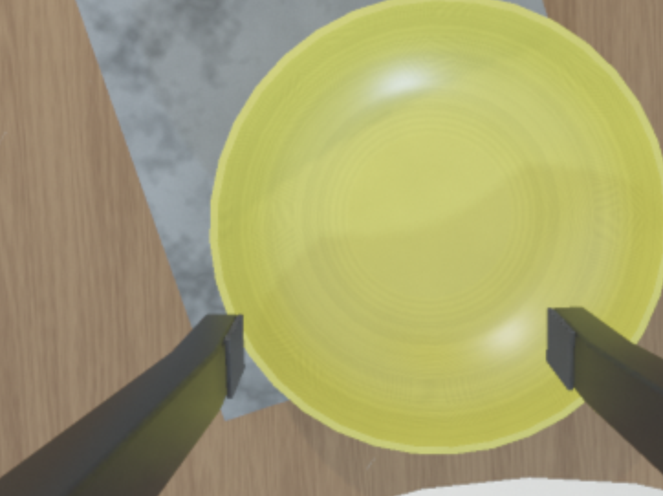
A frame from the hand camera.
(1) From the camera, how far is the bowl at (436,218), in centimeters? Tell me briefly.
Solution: Seen from the camera, the bowl at (436,218) lies at a depth of 31.3 centimeters.
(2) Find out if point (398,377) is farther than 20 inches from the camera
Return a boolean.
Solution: false
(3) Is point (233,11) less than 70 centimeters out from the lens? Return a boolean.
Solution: true
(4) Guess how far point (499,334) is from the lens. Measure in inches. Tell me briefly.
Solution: Point (499,334) has a depth from the camera of 12.3 inches.
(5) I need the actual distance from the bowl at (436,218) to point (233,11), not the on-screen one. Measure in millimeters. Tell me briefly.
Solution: The 3D distance between the bowl at (436,218) and point (233,11) comes to 134 millimeters.
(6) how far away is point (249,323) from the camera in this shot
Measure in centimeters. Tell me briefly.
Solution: Relative to the camera, point (249,323) sits at a depth of 28.3 centimeters.
